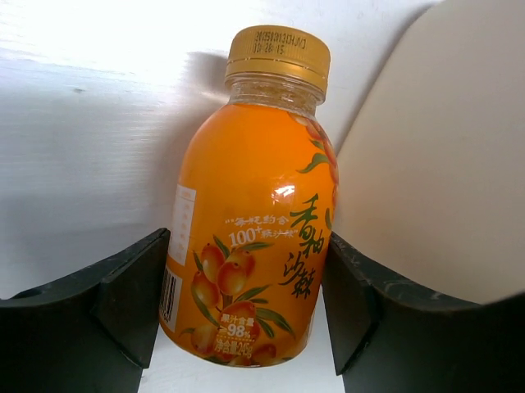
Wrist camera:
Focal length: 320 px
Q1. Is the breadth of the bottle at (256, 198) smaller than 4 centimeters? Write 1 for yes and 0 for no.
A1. 0

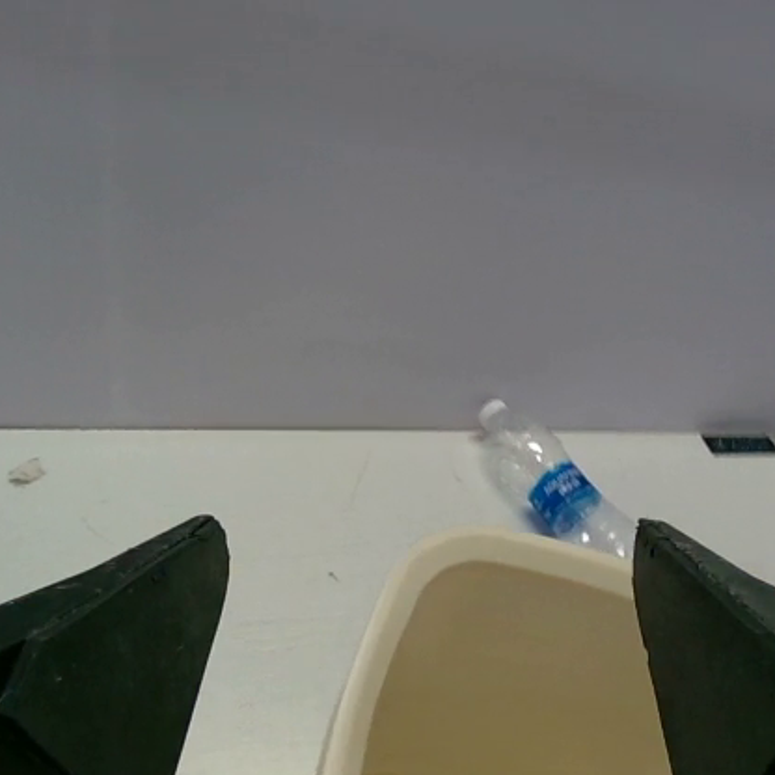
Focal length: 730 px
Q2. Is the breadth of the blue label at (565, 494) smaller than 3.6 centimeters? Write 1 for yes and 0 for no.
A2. 0

